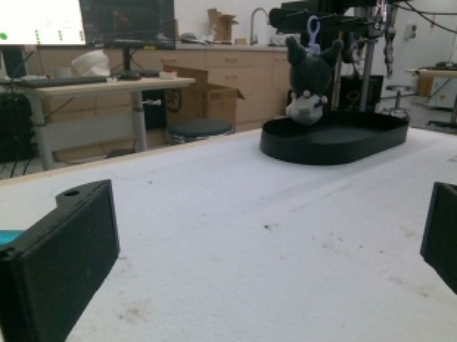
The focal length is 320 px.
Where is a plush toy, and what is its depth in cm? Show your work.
Position in the image: (311, 65)
Opposite edges: (309, 124), (314, 54)
Size in pixels = √((314 − 309)² + (124 − 54)²) = 70 px
Physical size ≈ 10.6 cm
Depth = focal length × physical size / size in pixels = 320 × 10.6 / 70 = 48.5 cm
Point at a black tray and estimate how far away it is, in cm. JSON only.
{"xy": [288, 145], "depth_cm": 41.8}
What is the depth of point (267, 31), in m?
3.368
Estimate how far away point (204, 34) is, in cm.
301.5
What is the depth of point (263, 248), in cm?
23.7
